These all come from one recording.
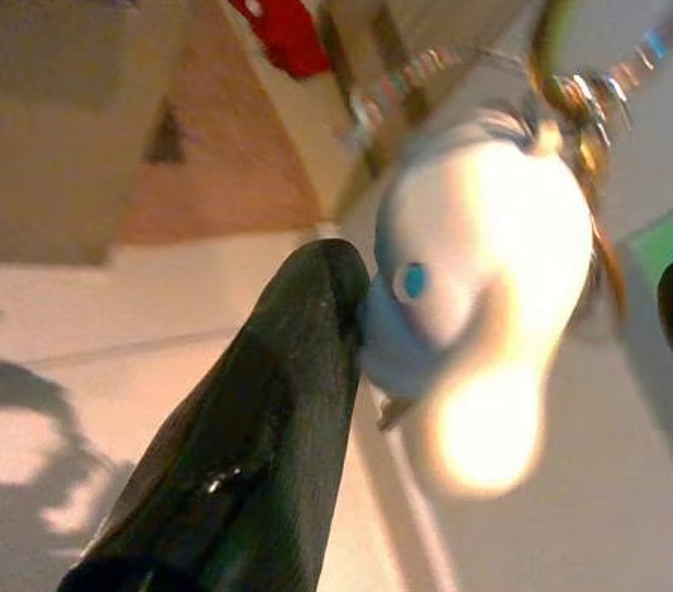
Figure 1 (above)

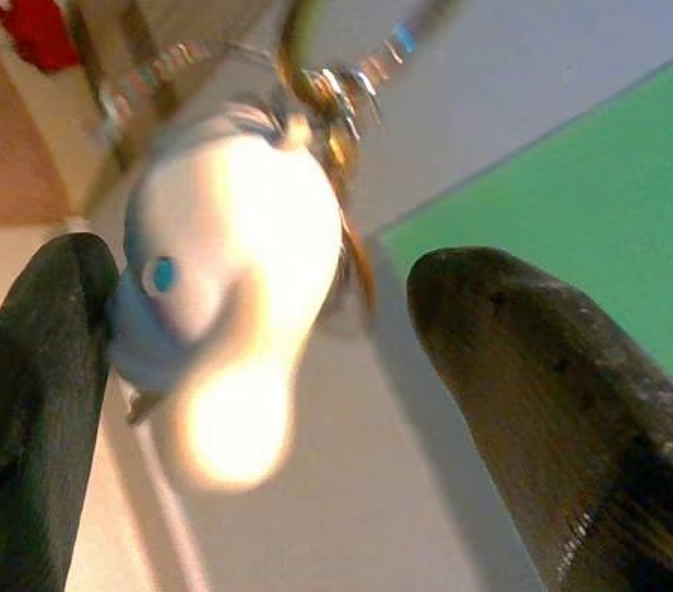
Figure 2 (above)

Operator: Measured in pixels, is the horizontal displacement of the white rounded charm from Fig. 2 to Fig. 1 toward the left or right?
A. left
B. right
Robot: B.
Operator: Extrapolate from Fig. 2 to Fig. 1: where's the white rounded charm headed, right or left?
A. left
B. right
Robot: B.
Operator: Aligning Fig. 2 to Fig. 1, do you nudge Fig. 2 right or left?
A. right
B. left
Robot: A.
